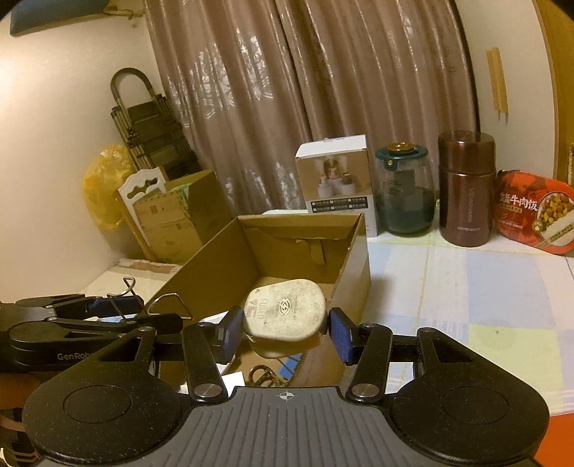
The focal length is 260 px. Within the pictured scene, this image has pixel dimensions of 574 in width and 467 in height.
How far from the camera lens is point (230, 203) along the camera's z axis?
1919 millimetres

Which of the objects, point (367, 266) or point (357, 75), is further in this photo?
point (357, 75)

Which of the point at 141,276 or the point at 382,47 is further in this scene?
the point at 141,276

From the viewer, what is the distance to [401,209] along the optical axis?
464mm

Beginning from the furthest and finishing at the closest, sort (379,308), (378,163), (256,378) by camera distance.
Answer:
(378,163)
(379,308)
(256,378)

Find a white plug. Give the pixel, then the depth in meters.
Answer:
(283, 316), 0.132 meters

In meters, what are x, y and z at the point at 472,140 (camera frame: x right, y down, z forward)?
(0.298, -0.172, 0.329)

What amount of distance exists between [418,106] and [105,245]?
1.93 metres

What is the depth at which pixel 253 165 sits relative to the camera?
1666 mm

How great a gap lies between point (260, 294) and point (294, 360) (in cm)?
19.1

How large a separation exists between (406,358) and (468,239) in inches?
17.00

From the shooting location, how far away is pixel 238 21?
1.11m

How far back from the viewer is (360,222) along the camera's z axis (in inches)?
12.90

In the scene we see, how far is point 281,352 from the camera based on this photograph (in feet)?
0.42

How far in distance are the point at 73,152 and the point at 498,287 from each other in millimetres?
1910

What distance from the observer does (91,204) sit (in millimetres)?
1236

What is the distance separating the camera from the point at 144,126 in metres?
1.51

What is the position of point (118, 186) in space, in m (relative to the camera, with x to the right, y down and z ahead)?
(-0.914, -0.334, 1.231)
